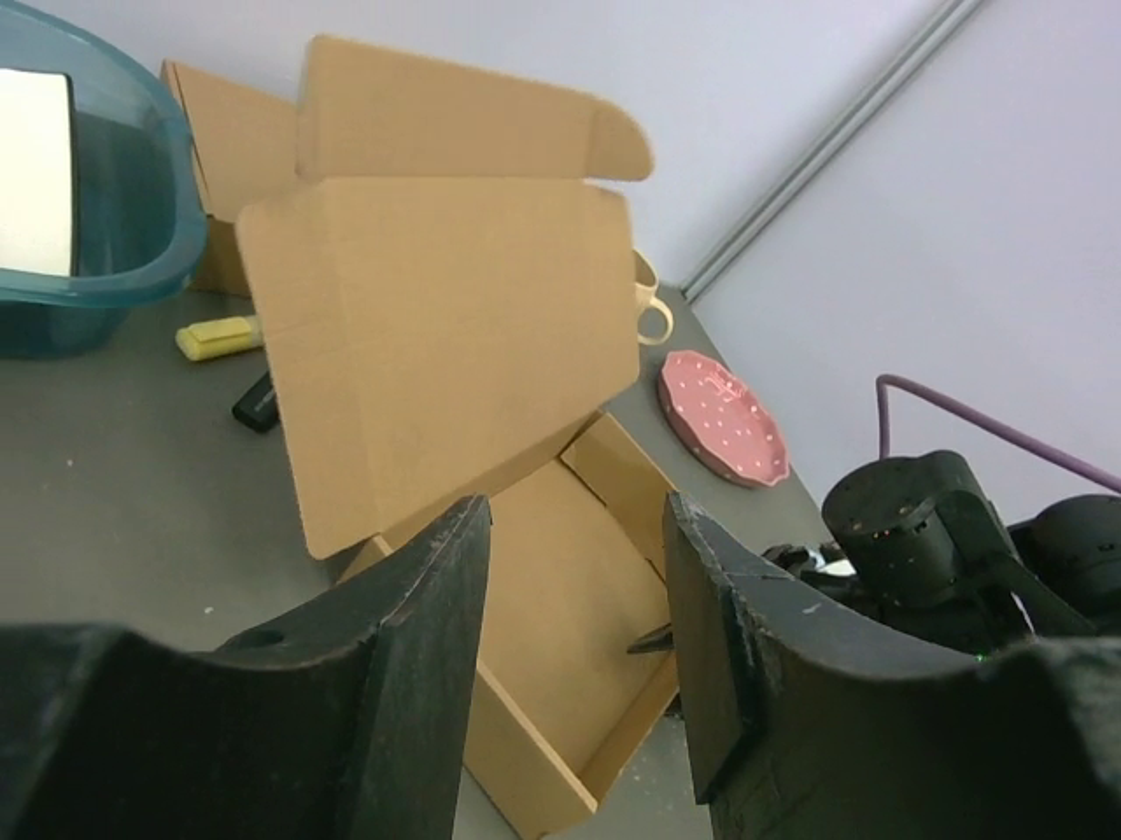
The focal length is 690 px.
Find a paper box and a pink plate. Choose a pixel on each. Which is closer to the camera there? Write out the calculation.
Paper box: at (442, 284), depth ≈ 39.8 cm
Pink plate: at (713, 412), depth ≈ 81.4 cm
Compare the depths: 39.8 < 81.4
Answer: paper box
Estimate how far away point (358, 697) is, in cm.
6.5
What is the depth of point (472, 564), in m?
0.127
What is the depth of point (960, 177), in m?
0.798
